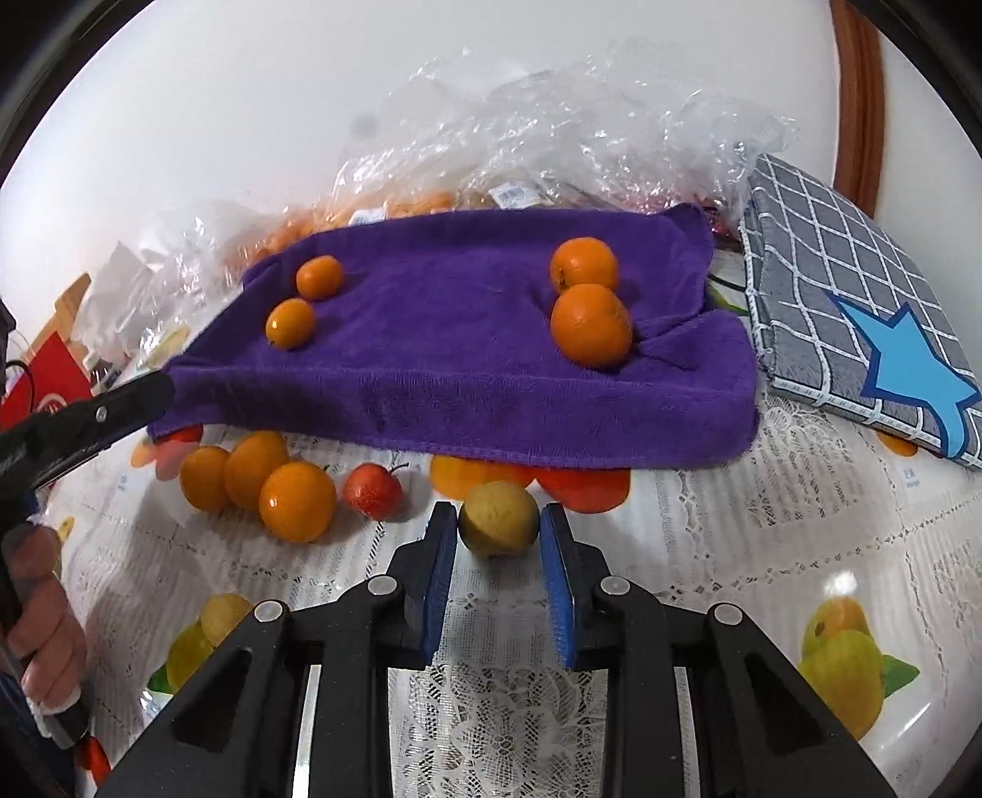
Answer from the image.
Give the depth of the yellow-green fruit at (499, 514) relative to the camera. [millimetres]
107 millimetres.
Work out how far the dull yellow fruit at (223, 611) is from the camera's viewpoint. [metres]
0.099 metres.
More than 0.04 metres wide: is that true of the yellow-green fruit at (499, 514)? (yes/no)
No.
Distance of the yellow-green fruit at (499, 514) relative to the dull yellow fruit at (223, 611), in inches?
4.4 inches.
